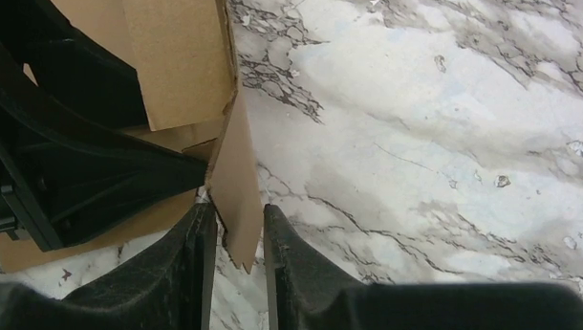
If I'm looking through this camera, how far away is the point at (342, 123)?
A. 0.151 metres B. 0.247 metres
B. 0.247 metres
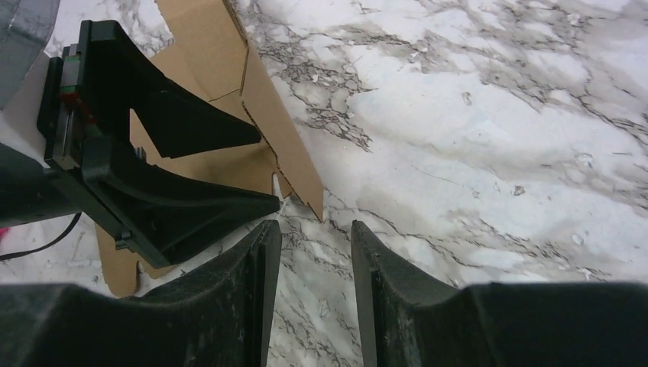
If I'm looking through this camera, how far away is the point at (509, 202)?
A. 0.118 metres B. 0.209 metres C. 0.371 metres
B. 0.209 metres
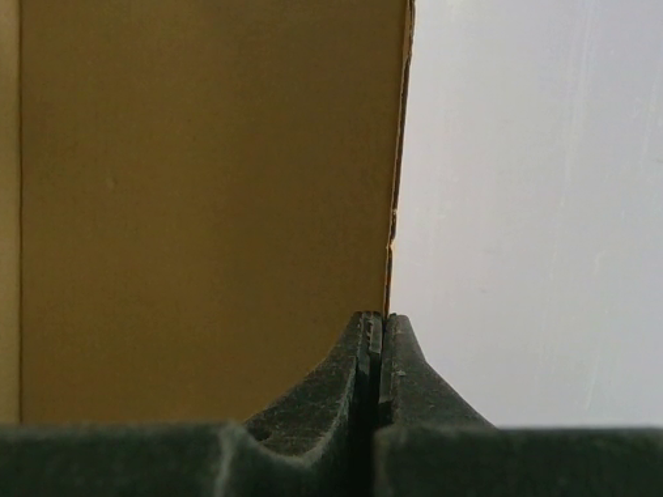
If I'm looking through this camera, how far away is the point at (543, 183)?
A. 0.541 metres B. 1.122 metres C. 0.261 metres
A. 0.541 metres
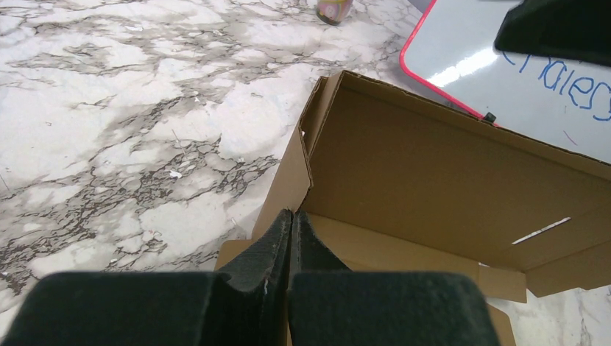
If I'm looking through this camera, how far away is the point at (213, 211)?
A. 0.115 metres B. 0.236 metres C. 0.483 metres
B. 0.236 metres
